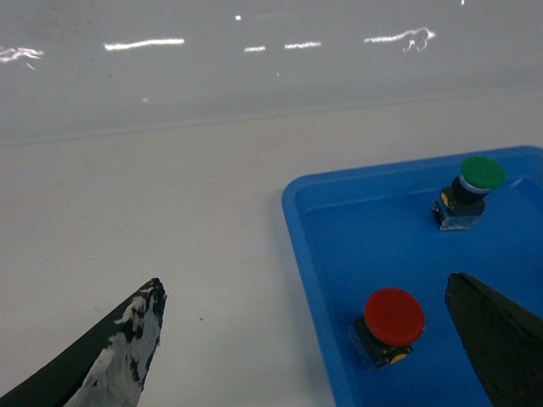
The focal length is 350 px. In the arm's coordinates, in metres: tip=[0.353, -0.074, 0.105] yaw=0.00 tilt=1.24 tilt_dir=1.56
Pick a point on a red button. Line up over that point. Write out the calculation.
Red button: pixel (393, 313)
Spot straight below the gripper: below the image
Offset right in the image ~ 0.065 m
Offset up in the image ~ 0.044 m
Image right, in the arm's axes = (cos(yaw), sin(yaw)) = (cos(0.00), sin(0.00)) = (1.000, 0.000)
Image up, in the arm's axes = (-sin(yaw), cos(yaw)) = (0.000, 1.000)
Move = offset right * image right + offset up * image up = 0.065 * (1.000, 0.000) + 0.044 * (0.000, 1.000) = (0.065, 0.044) m
New position = tip + move = (0.353, -0.074) + (0.065, 0.044) = (0.418, -0.030) m
Distance to move = sqrt(0.065**2 + 0.044**2) = 0.078 m
Lined up already (within 0.02 m)? 0.078 >= 0.02, so no
